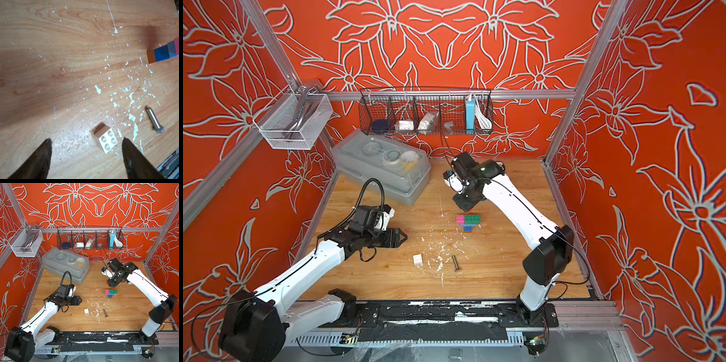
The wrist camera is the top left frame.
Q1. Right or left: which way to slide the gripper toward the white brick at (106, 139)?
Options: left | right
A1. right

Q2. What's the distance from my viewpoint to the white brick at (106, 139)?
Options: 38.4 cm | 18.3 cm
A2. 18.3 cm

